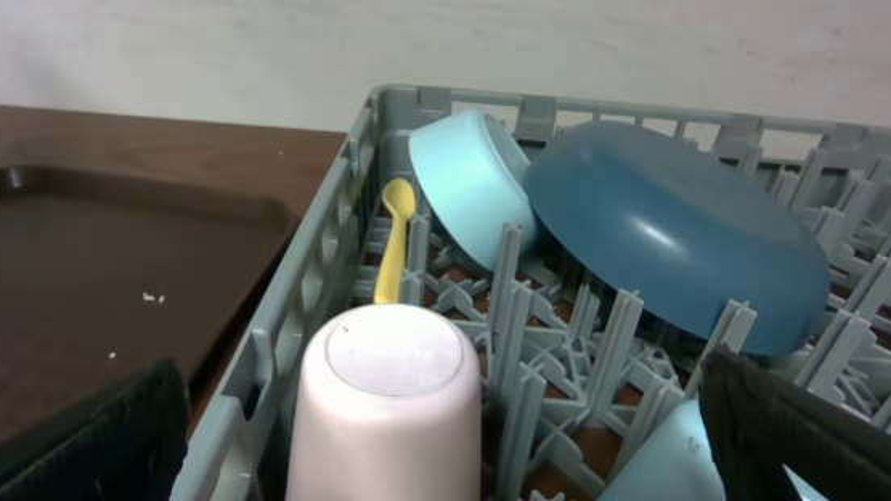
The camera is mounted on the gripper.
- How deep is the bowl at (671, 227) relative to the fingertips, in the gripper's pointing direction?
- Roughly 17.5 cm
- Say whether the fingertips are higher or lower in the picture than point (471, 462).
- Higher
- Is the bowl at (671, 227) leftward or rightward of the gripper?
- Right
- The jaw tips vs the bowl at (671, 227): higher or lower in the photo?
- Lower
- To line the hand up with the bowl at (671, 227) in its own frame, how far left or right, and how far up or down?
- Right: 12.5 cm; down: 5.2 cm
